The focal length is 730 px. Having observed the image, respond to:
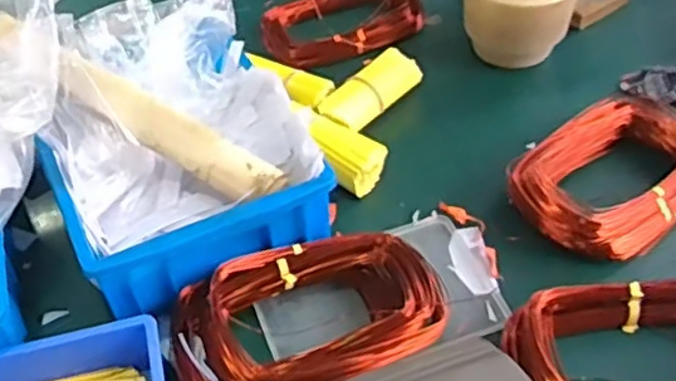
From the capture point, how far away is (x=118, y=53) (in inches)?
26.85

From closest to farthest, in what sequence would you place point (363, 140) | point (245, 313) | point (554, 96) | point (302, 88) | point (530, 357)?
point (530, 357) → point (245, 313) → point (363, 140) → point (302, 88) → point (554, 96)

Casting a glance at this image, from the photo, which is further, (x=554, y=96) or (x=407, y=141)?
(x=554, y=96)

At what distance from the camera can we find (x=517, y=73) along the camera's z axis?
819mm

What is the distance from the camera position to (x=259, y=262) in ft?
1.88

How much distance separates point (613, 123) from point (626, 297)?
0.678 ft

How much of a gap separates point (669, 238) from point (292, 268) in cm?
32.2

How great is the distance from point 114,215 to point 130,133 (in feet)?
0.23

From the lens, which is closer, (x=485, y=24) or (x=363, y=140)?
(x=363, y=140)

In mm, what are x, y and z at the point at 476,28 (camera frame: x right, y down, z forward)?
(140, -163, 767)

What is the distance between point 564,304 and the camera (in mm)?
554

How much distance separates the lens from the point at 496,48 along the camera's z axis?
0.77 meters

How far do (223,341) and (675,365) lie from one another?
13.17 inches

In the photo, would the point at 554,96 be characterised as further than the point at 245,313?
Yes

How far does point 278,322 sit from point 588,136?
323mm

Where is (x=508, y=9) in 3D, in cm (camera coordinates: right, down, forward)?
(16.3, -17.3, 72.9)

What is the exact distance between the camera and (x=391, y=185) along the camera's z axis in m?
0.68

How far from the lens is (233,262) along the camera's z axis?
559 millimetres

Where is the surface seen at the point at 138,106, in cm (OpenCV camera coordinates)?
(-16.7, -7.0, 61.3)

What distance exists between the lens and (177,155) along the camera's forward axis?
0.59 meters

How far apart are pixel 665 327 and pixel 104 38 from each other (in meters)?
0.54

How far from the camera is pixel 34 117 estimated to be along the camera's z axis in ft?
1.88

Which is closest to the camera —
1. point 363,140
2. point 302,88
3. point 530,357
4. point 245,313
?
point 530,357
